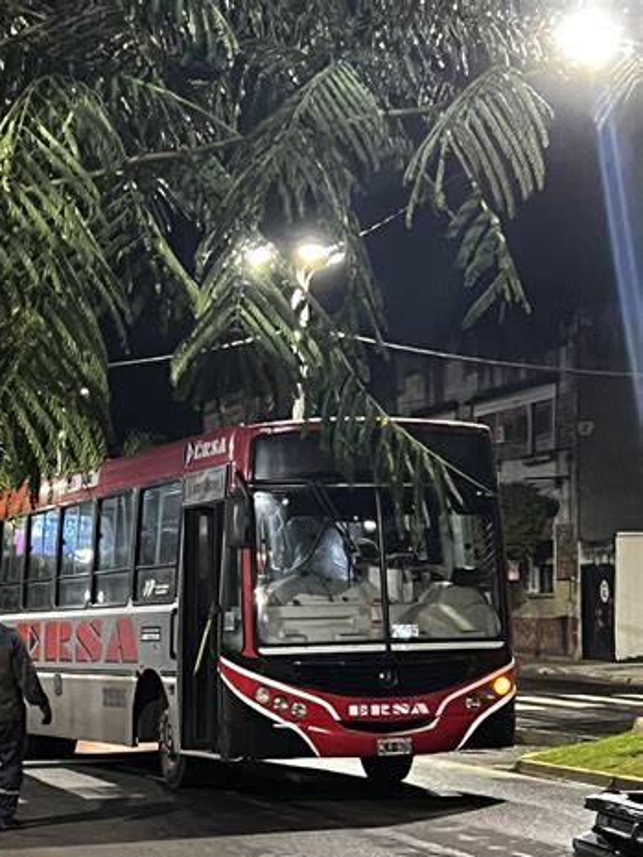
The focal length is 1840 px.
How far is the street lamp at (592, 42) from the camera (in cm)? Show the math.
Opposite edges: (552, 38), (623, 38)
Real size: about 25.5 cm
Apparent size = 623 - 552 = 71 px
Depth = focal length * real size / apparent size = 1840 * 25.5 / 71 = 660.8 cm
